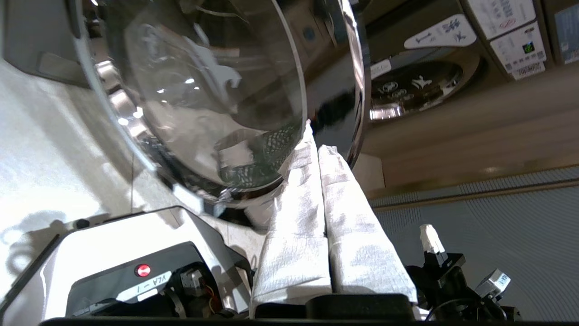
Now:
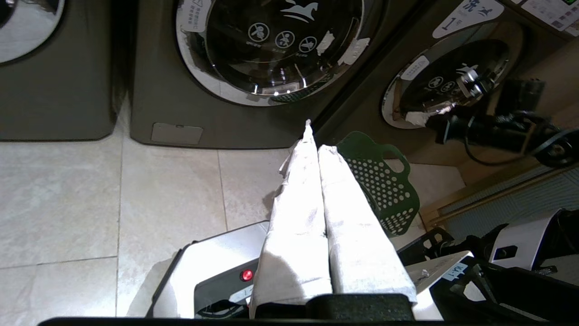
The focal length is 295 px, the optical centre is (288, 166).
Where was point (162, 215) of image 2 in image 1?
[45, 172]
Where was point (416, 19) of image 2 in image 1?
[393, 21]
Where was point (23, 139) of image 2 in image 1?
out of view
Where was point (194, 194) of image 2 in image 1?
[95, 151]
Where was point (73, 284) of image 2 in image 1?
out of view
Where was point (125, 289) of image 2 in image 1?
out of view
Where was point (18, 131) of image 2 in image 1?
out of view
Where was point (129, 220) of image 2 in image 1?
out of view
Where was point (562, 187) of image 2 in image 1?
[461, 211]
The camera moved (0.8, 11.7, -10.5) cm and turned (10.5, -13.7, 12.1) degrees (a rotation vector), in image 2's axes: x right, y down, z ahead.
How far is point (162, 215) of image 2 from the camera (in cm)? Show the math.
Match in image 1: (45, 172)
Lens distortion: small
Without the rotation = (45, 172) rotated by (-10.5, 13.7, -12.1) degrees = (151, 261)
Disparity in y = 261 - 215 = 46 px
Pixels from centre = 261 - 166 = 95 px
Depth = (focal length * move down - pixels from centre * move ahead) / disparity = (295 * 11.7 - 95 * (-10.5)) / 46 = (3451.5 - (-997.5)) / 46 = 4449 / 46 = 96.7 cm
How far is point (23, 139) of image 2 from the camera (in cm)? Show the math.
Match in image 1: out of view, so can't triangulate
Depth ≈ 87.7 cm
